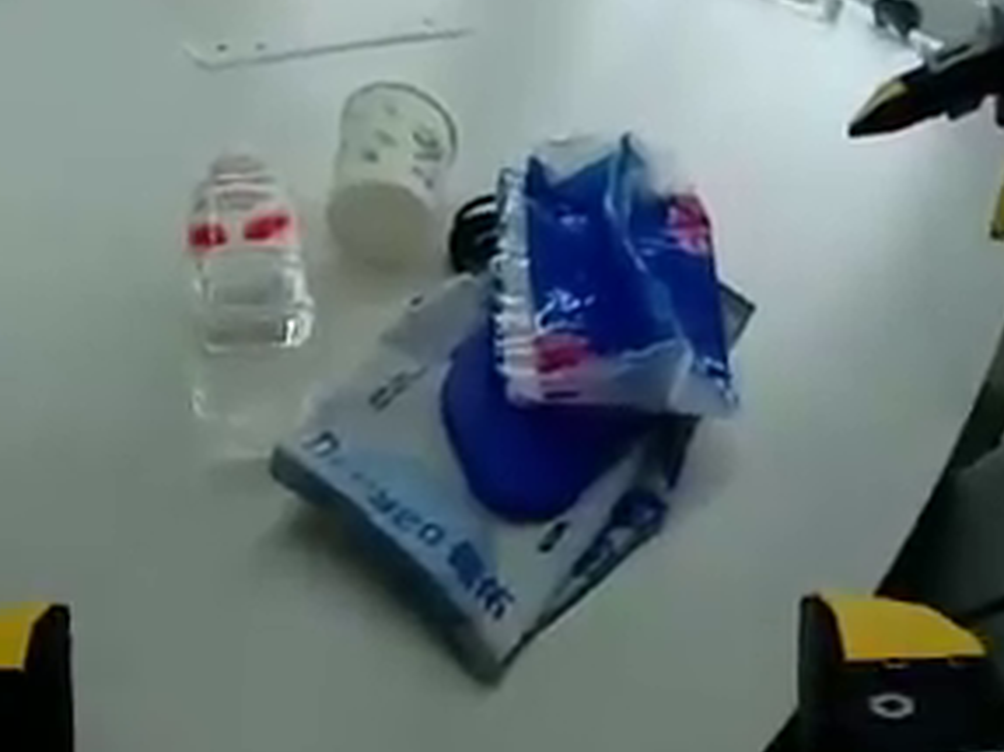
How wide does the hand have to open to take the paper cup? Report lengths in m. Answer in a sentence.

In reality, the paper cup is 0.054m wide.

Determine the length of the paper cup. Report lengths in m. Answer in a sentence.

The longest measurement of the paper cup is around 0.100m.

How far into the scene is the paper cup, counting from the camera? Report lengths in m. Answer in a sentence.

The z-distance from the camera to the paper cup is 0.363m.

